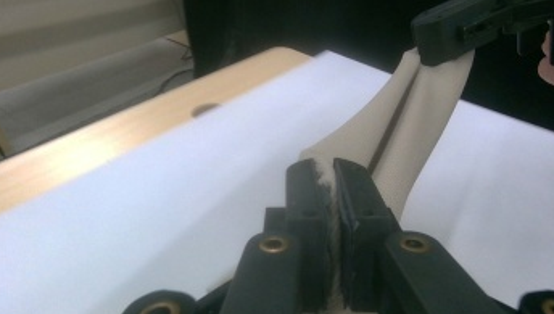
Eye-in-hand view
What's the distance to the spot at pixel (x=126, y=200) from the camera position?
318 mm

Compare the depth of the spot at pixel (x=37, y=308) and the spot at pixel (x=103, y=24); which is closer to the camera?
The spot at pixel (x=37, y=308)

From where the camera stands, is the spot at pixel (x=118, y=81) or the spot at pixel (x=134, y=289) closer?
The spot at pixel (x=134, y=289)

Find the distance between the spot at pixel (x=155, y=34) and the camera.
1642 mm

